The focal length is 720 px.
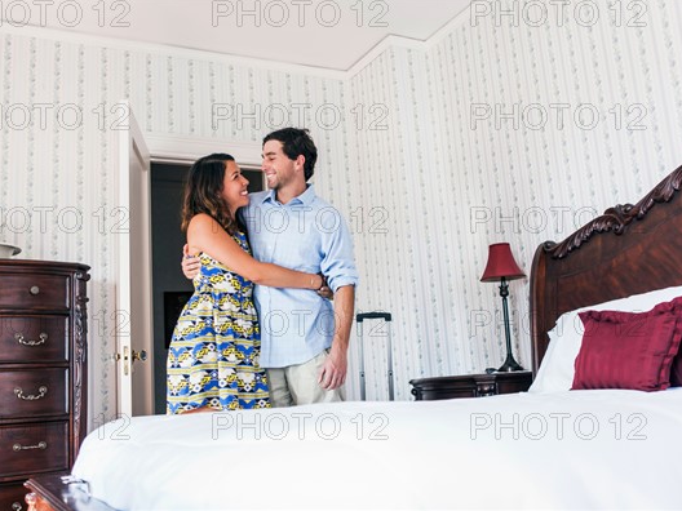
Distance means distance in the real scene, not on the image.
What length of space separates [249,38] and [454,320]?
2.09 metres

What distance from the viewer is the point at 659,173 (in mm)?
2928

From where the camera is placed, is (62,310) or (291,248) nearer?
(291,248)

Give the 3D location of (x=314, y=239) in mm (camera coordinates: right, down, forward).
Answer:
(-88, -54, 2392)

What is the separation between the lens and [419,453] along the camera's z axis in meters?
1.02

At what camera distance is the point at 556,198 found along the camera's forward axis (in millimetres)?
3459

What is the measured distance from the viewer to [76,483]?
1.63 m

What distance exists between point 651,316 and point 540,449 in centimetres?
125

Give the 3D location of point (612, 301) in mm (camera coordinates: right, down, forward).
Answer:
(1052, 177, 2777)

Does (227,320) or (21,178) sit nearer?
(227,320)

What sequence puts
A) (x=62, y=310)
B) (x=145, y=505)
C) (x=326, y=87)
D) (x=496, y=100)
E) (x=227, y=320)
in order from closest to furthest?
(x=145, y=505), (x=227, y=320), (x=62, y=310), (x=496, y=100), (x=326, y=87)

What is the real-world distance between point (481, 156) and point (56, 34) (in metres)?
2.53

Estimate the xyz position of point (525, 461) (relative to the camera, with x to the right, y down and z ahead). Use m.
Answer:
(0.27, 0.30, 1.05)

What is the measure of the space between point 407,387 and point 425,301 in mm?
521

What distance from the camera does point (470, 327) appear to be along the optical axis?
4003 mm

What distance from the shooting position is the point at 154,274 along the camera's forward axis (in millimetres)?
6802

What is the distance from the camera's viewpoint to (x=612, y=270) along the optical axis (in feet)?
9.55

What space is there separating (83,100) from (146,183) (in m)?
0.61

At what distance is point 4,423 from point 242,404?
154 cm

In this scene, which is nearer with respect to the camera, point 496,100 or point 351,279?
point 351,279

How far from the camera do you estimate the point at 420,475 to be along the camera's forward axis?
38.1 inches

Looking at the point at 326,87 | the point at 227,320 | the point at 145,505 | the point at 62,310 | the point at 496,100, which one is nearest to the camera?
the point at 145,505

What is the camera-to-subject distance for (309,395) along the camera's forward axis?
89.5 inches
